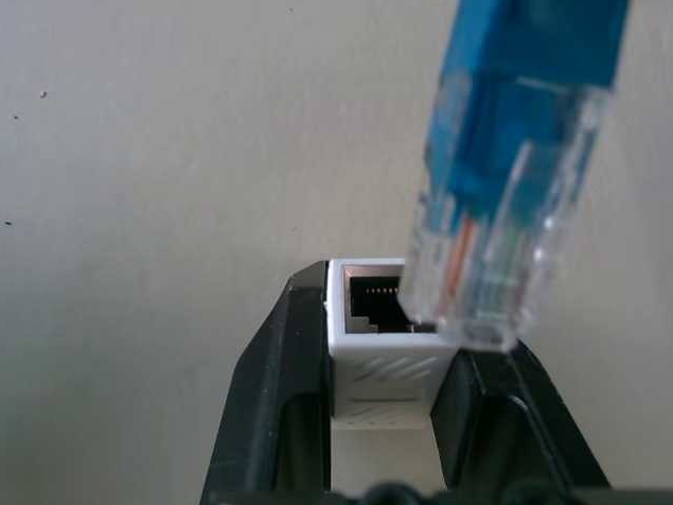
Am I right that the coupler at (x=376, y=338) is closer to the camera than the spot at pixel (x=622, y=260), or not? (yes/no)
yes

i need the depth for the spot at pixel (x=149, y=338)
About 9.5 cm from the camera.

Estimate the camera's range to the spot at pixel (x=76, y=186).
10.6 cm, roughly.

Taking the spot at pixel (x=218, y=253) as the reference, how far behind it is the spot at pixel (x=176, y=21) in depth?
About 2.4 cm further away.

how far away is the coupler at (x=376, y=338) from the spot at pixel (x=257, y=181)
About 6.1 cm apart.

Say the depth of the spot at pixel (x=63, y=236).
Close to 10.2 cm.

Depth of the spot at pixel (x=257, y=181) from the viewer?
It's about 11.2 cm away.

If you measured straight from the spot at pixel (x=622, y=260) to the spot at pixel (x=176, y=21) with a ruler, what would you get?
That's roughly 15.3 cm.

